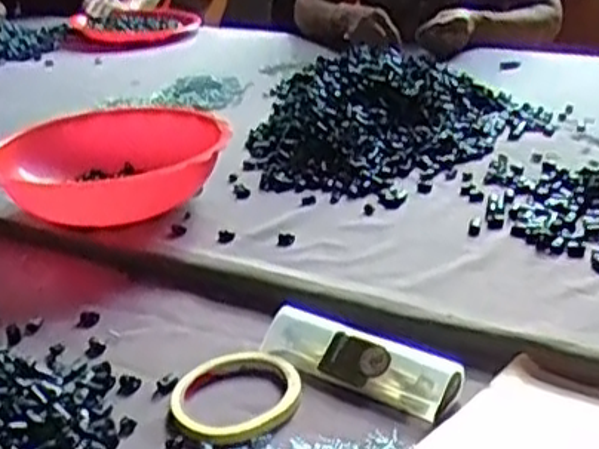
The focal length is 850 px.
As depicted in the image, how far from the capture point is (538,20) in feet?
5.058

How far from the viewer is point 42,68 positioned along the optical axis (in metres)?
1.664

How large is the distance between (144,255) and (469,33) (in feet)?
3.196

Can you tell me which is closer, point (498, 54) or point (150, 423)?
point (150, 423)

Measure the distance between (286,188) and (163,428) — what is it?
41.7cm

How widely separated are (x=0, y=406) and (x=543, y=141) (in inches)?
29.48

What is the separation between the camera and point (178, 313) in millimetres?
740

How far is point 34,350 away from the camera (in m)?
0.689

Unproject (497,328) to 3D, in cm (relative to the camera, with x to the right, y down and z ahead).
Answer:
(15.0, 7.9, 64.3)

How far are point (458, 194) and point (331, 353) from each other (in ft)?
1.113

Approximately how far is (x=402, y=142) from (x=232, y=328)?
424 mm

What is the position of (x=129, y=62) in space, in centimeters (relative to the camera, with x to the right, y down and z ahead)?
(-32.6, -31.0, 163.9)

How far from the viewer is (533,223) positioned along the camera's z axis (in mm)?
816

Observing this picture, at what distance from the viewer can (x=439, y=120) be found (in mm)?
1095

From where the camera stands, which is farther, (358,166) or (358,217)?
(358,166)

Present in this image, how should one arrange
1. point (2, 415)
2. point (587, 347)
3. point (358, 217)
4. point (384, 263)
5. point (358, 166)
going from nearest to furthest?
1. point (2, 415)
2. point (587, 347)
3. point (384, 263)
4. point (358, 217)
5. point (358, 166)

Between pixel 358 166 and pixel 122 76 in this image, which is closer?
pixel 358 166

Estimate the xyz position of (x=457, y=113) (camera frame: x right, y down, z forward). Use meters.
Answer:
(0.209, -0.147, 1.124)

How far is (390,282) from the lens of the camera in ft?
2.366

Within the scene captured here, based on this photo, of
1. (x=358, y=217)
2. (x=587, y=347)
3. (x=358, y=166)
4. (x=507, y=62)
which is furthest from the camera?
(x=507, y=62)

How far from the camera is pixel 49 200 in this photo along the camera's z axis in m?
0.850

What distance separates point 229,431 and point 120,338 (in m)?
0.178

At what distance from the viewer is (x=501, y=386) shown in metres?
0.595
